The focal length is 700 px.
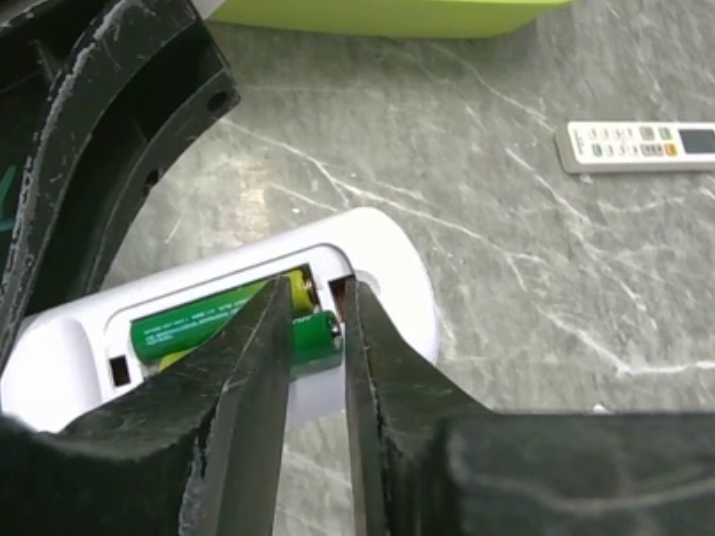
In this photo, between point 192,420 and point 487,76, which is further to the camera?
point 487,76

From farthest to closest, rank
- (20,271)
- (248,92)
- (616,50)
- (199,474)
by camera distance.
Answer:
(616,50)
(248,92)
(20,271)
(199,474)

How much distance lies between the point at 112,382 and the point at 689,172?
53.5 centimetres

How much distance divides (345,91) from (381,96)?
2.7cm

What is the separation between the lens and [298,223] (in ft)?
1.472

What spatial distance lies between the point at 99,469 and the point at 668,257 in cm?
55.5

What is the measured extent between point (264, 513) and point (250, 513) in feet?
0.052

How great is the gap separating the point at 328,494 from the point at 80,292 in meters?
0.254

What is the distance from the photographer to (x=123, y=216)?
0.200 meters

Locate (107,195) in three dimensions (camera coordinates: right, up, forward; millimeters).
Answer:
(-70, 20, 193)

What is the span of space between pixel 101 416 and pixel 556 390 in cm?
42.8

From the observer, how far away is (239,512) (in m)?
0.083

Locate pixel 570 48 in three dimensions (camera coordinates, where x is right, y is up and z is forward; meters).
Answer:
(0.179, 0.184, 0.575)

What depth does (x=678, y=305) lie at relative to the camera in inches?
20.70

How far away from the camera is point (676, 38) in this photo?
2.035 ft

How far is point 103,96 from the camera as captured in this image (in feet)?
0.559

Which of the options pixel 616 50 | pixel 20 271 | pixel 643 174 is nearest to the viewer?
pixel 20 271

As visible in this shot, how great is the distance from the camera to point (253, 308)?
0.125 metres

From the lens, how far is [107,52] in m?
0.163

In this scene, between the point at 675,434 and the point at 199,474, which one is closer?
the point at 675,434

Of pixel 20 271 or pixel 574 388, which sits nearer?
pixel 20 271

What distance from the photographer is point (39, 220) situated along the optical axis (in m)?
0.164

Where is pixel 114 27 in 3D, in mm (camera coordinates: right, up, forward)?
(-58, 57, 160)
